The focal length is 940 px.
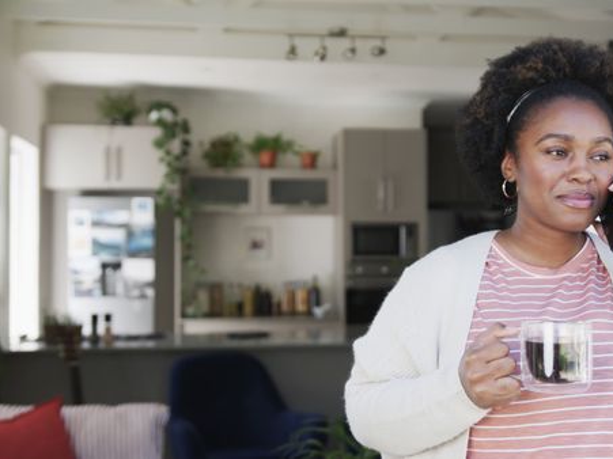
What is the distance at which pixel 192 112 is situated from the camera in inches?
303

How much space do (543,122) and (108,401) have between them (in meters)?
4.17

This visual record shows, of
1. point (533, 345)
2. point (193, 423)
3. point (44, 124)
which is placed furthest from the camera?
point (44, 124)

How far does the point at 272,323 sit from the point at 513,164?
5.97 m

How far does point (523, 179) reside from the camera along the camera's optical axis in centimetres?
137

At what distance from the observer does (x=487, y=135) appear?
4.86ft

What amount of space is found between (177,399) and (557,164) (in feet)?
11.5

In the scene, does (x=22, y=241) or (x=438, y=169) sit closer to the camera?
(x=22, y=241)

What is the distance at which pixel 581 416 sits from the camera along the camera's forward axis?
4.08 ft

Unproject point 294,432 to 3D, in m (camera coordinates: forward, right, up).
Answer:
(4.28, -0.06, -0.92)

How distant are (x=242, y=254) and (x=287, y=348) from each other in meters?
2.91

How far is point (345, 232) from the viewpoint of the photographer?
7.41 meters

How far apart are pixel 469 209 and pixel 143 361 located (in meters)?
3.86

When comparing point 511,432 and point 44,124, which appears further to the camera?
point 44,124

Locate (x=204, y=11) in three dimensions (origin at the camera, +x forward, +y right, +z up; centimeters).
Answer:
(546, -59, 126)

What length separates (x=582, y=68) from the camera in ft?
4.53

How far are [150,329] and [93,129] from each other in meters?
1.56

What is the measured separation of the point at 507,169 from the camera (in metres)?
1.44

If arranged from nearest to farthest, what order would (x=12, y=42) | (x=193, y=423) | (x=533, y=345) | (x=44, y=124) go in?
(x=533, y=345) < (x=193, y=423) < (x=12, y=42) < (x=44, y=124)

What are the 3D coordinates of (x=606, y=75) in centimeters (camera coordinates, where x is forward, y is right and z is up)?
(139, 45, 23)

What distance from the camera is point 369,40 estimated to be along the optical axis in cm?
616

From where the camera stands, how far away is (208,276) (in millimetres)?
7831
